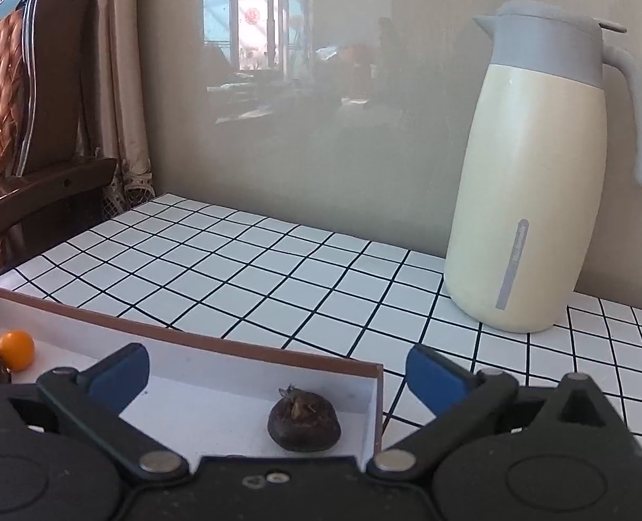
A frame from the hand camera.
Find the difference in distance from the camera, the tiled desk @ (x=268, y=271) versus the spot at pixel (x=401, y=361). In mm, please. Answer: Close to 108 mm.
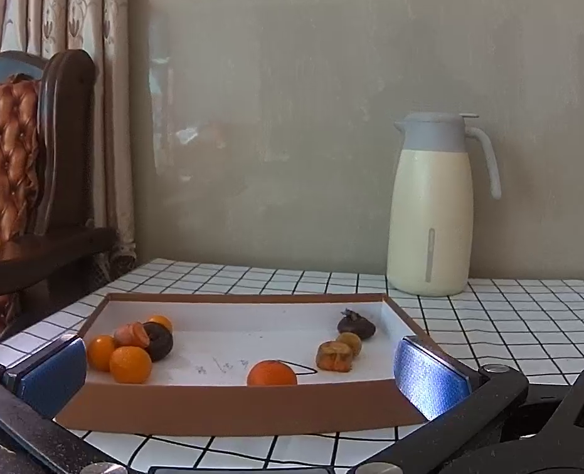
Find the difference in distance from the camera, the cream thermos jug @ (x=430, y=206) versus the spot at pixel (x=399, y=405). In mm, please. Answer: Close to 312 mm.
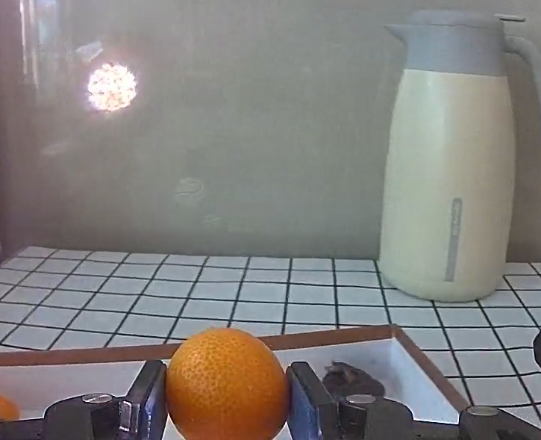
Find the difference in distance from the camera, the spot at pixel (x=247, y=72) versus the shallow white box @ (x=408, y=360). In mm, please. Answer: Close to 261 mm.
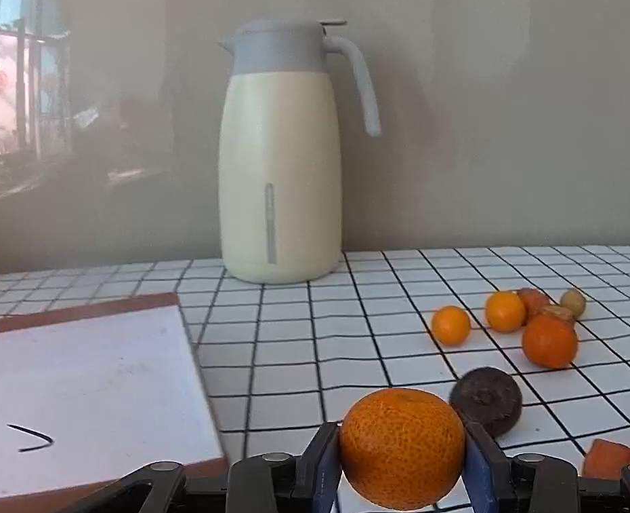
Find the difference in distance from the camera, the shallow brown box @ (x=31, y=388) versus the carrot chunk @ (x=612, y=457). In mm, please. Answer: Close to 125 mm.
